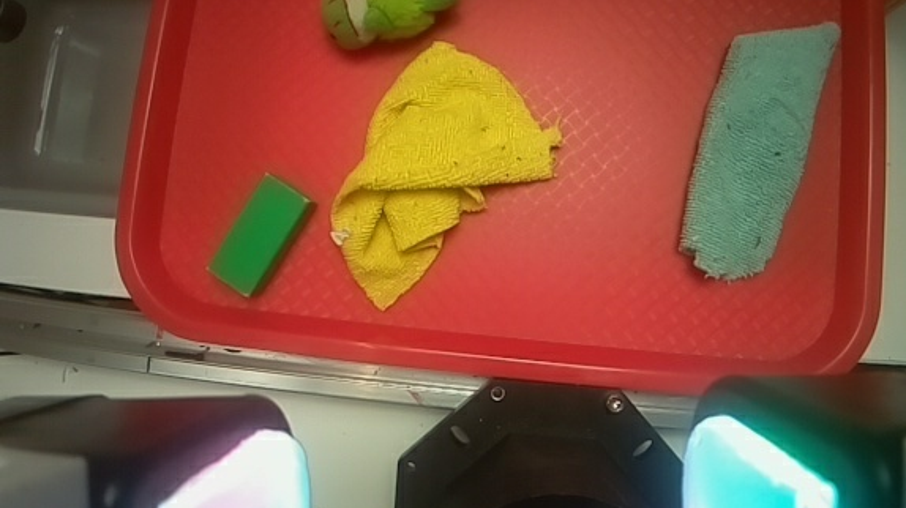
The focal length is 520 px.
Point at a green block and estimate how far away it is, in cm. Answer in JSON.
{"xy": [262, 235], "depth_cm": 27.9}
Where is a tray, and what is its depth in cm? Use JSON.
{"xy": [520, 322], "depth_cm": 28.6}
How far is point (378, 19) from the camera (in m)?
0.268
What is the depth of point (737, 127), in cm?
27.7
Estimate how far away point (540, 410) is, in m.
0.262
